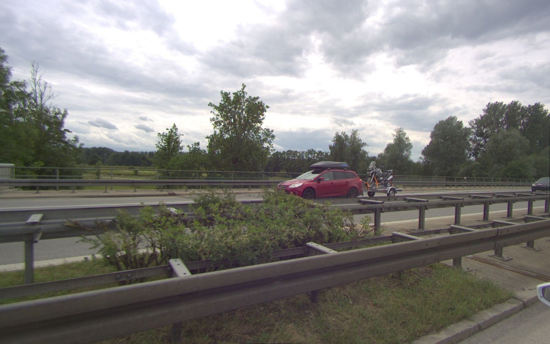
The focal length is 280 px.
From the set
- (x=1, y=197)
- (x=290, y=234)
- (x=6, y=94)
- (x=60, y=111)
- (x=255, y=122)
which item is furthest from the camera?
(x=255, y=122)

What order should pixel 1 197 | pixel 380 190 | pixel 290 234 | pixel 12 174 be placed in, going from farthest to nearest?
pixel 380 190 → pixel 12 174 → pixel 1 197 → pixel 290 234

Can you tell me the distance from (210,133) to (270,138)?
9.89 m

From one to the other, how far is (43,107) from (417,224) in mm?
36164

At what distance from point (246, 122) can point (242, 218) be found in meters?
30.2

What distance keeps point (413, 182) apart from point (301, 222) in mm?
26834

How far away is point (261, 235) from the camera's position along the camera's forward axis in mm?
2806

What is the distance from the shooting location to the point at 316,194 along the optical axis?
12.6m

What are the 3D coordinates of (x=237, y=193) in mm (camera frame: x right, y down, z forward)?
(-2269, 1066, 16238)

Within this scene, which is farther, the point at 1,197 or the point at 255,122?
the point at 255,122

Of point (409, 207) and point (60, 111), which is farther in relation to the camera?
point (60, 111)

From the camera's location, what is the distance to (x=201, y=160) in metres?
35.3

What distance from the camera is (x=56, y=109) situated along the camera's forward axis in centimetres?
2882

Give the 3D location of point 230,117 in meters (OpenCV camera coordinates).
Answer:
(-5.60, -6.45, 33.68)

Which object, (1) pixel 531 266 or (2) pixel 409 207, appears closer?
(1) pixel 531 266

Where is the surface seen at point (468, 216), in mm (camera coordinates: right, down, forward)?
(5228, 1121, 7698)

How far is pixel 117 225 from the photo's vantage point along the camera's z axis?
2.75 meters

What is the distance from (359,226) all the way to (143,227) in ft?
7.85

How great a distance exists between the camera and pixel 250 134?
3506 centimetres

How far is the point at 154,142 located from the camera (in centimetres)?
5189

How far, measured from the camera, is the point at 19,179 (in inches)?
489

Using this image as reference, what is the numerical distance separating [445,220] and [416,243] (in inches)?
193

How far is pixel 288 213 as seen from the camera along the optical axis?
3469mm
